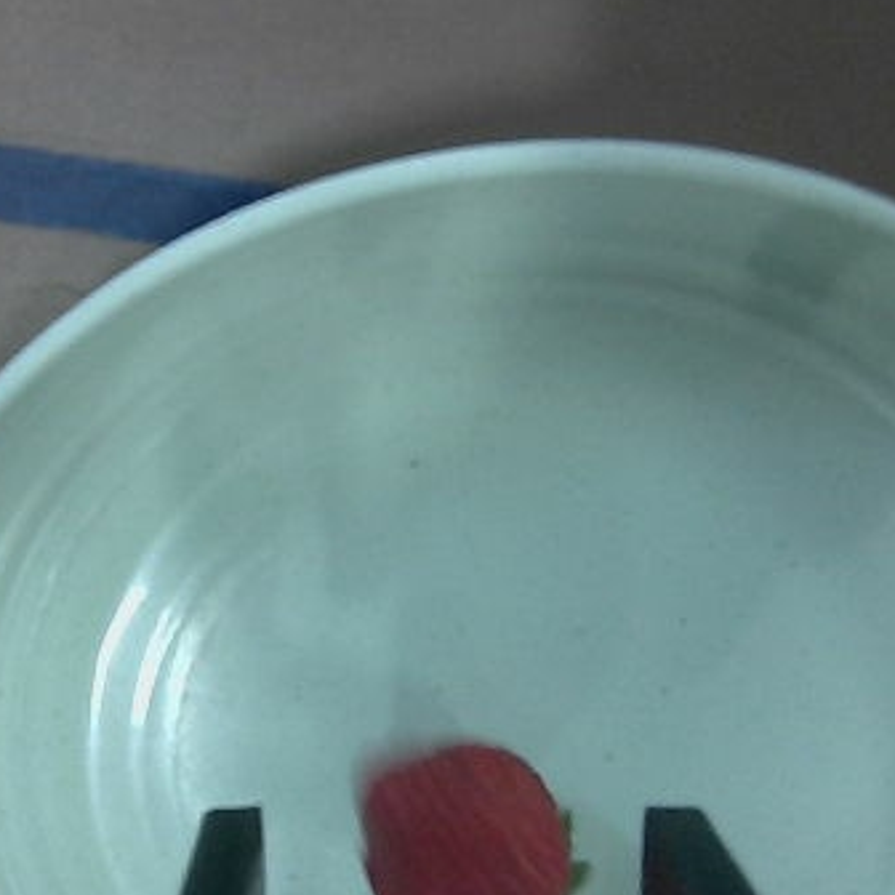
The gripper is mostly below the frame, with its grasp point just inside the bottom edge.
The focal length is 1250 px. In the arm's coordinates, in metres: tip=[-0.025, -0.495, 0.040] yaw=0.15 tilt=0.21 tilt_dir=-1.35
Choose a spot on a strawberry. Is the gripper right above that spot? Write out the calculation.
Strawberry: at (467, 835)
Where the gripper would land: (443, 734)
Gap right in the image ≈ 0.004 m
Gap up in the image ≈ -0.017 m
Image right, in the arm's axes = (cos(yaw), sin(yaw)) = (cos(0.15), sin(0.15)) = (0.989, 0.149)
Image up, in the arm's axes = (-sin(yaw), cos(yaw)) = (-0.149, 0.989)
Move = gap right × image right + gap up × image up = 0.004 × (0.989, 0.149) + (-0.017) × (-0.149, 0.989) = (0.006, -0.016) m
Target = tip + move = (-0.025, -0.495) + (0.006, -0.016) = (-0.019, -0.511) m
Distance to move = √(0.006² + (-0.016)²) = 0.017 m
Lined up (within 0.02 m)? 0.017 < 0.02, so yes
